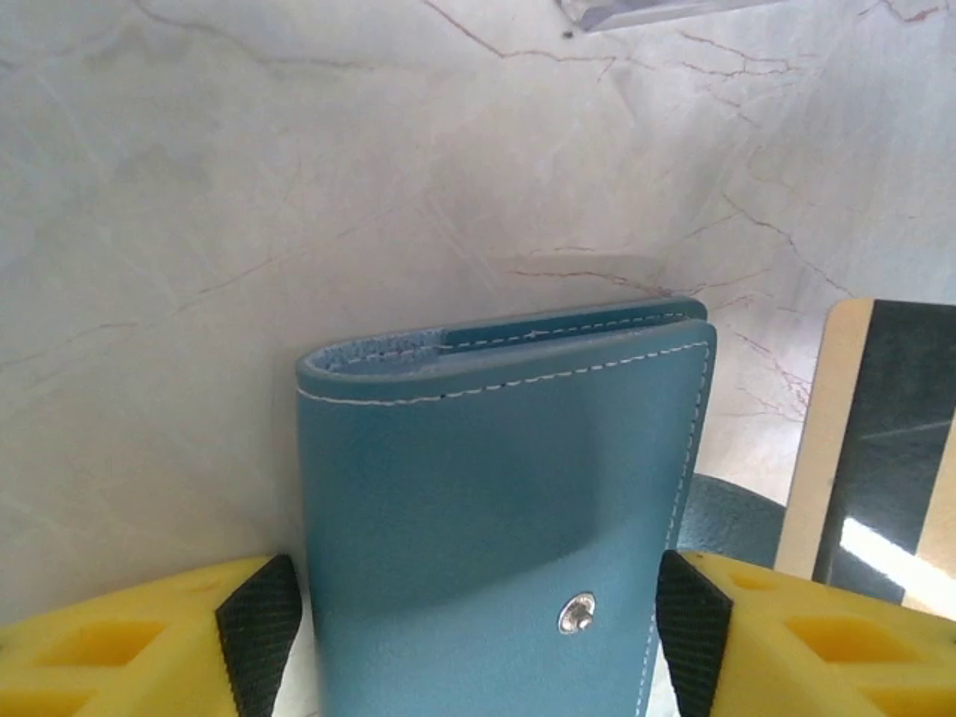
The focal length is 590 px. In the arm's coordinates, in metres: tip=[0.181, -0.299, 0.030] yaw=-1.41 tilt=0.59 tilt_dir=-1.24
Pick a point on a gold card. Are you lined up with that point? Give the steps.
Gold card: at (867, 450)
Spot straight below the gripper: (474, 582)
Error right in the image: about 0.050 m
Error up in the image: about 0.022 m
Image right, in the arm's axes = (cos(yaw), sin(yaw)) = (cos(-1.41), sin(-1.41)) = (0.160, -0.987)
Image up, in the arm's axes = (-sin(yaw), cos(yaw)) = (0.987, 0.160)
Move = error right * image right + error up * image up = 0.050 * (0.160, -0.987) + 0.022 * (0.987, 0.160) = (0.030, -0.046) m
Goal = tip + move = (0.181, -0.299) + (0.030, -0.046) = (0.211, -0.345) m
Distance to move = sqrt(0.030^2 + (-0.046)^2) = 0.055 m
Lined up (within 0.02 m)? 0.055 >= 0.02, so no
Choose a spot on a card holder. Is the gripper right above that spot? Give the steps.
Card holder: at (501, 510)
Spot straight below the gripper: (474, 582)
Error right in the image: about 0.004 m
Error up in the image: about 0.013 m
Image right, in the arm's axes = (cos(yaw), sin(yaw)) = (cos(-1.41), sin(-1.41)) = (0.160, -0.987)
Image up, in the arm's axes = (-sin(yaw), cos(yaw)) = (0.987, 0.160)
Move = error right * image right + error up * image up = 0.004 * (0.160, -0.987) + 0.013 * (0.987, 0.160) = (0.013, -0.002) m
Goal = tip + move = (0.181, -0.299) + (0.013, -0.002) = (0.194, -0.301) m
Distance to move = sqrt(0.013^2 + (-0.002)^2) = 0.013 m
Lined up (within 0.02 m)? 0.013 < 0.02, so yes
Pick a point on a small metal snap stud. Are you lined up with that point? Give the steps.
Small metal snap stud: at (575, 613)
Spot straight below the gripper: (474, 582)
Error right in the image: about 0.021 m
Error up in the image: about -0.016 m
Image right, in the arm's axes = (cos(yaw), sin(yaw)) = (cos(-1.41), sin(-1.41)) = (0.160, -0.987)
Image up, in the arm's axes = (-sin(yaw), cos(yaw)) = (0.987, 0.160)
Move = error right * image right + error up * image up = 0.021 * (0.160, -0.987) + (-0.016) * (0.987, 0.160) = (-0.012, -0.023) m
Goal = tip + move = (0.181, -0.299) + (-0.012, -0.023) = (0.169, -0.322) m
Distance to move = sqrt((-0.012)^2 + (-0.023)^2) = 0.026 m
Lined up (within 0.02 m)? 0.026 >= 0.02, so no
